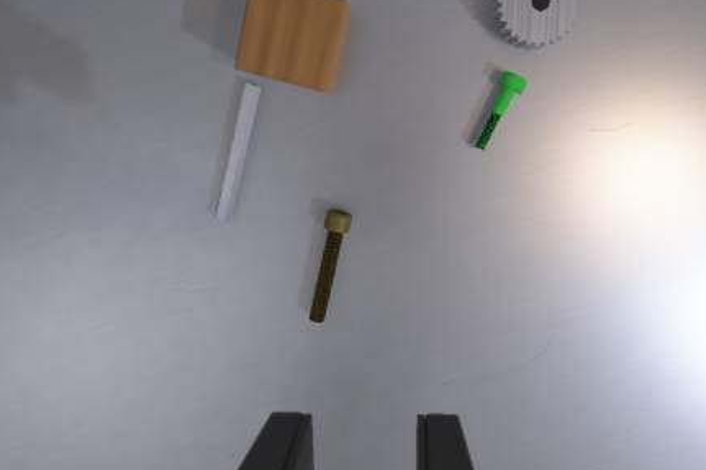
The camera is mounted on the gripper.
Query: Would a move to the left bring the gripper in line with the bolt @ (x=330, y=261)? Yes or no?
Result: yes
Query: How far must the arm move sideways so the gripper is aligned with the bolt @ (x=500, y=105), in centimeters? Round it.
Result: right 5
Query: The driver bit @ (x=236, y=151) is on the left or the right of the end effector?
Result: left
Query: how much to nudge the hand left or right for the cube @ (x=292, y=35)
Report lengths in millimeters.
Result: left 37
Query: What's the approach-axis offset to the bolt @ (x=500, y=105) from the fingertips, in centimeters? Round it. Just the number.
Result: 15
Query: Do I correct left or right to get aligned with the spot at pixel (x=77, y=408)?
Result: left
